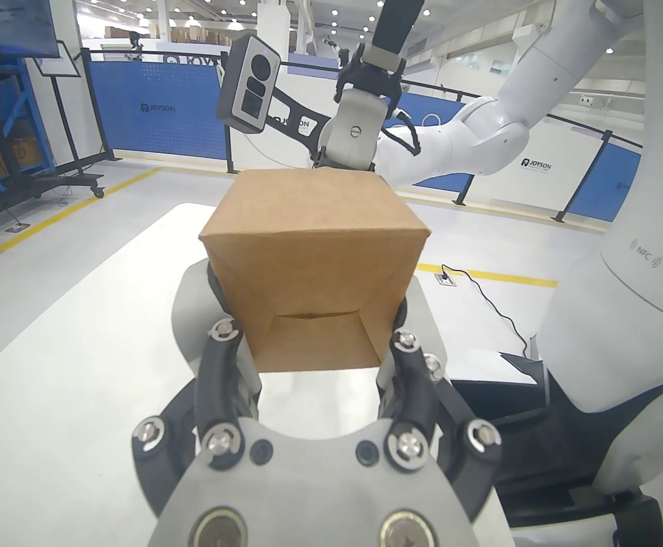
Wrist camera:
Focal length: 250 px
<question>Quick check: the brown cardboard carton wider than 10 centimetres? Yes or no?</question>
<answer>no</answer>
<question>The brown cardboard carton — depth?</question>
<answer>8.9 centimetres</answer>
